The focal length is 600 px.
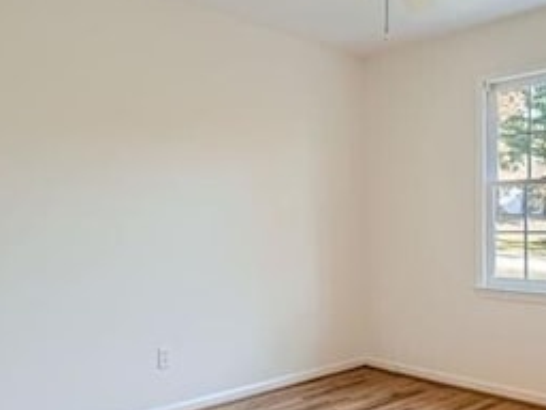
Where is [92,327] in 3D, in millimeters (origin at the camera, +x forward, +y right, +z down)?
(3778, -1013, 728)

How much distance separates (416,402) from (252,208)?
182 cm

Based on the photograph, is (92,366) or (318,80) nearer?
(92,366)

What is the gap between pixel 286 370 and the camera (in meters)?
4.63

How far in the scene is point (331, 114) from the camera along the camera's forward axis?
499 centimetres

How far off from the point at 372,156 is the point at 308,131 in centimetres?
67

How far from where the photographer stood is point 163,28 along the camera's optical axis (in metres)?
4.07

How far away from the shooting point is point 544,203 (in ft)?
12.7

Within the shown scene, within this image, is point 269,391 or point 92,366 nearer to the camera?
point 92,366

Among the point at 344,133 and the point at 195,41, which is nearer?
the point at 195,41

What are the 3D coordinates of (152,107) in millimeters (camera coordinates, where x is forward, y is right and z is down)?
(4026, -714, -608)

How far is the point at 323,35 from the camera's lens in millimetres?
4705

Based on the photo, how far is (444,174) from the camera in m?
4.51

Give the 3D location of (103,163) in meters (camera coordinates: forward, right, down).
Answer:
(3.83, -0.96, -0.24)

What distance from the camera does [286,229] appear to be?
4677 mm

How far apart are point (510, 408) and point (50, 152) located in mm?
3248

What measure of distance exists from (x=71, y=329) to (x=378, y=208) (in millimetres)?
2556

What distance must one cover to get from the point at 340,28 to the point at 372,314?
238cm

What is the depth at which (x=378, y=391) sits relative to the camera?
433cm

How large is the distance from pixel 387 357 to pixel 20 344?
2770 millimetres

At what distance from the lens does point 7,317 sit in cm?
351
